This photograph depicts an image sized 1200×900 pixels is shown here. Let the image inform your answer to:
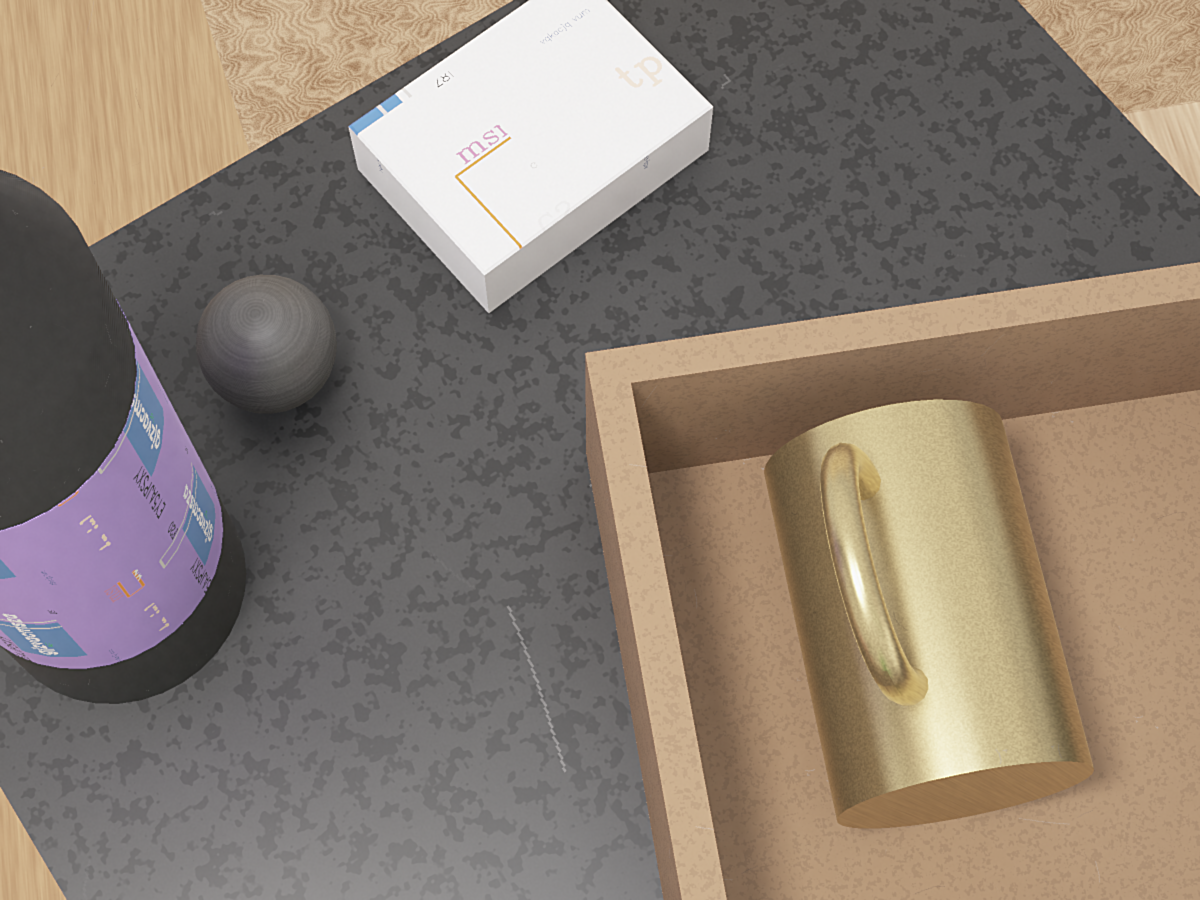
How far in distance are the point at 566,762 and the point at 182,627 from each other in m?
0.118

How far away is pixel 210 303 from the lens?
57.7 cm

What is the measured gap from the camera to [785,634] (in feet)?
1.872

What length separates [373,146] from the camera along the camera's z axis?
604 millimetres

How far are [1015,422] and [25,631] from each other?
0.303 meters

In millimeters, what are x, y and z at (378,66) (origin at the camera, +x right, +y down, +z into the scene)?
(-119, -206, 1021)

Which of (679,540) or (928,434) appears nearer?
(928,434)

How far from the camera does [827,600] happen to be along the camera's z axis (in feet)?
1.695

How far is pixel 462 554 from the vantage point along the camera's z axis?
0.583m

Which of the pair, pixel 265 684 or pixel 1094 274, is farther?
pixel 1094 274

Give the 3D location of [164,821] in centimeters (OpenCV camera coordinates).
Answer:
(-12.7, 10.8, 55.2)

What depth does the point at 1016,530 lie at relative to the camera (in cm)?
52.0

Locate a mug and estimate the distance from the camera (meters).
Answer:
(949, 607), 0.500 meters

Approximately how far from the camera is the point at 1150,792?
55.3cm

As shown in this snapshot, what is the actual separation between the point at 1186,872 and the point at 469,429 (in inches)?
9.87

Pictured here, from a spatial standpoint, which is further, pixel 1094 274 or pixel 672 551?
pixel 1094 274

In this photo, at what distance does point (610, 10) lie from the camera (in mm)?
623

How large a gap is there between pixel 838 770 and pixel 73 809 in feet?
0.730
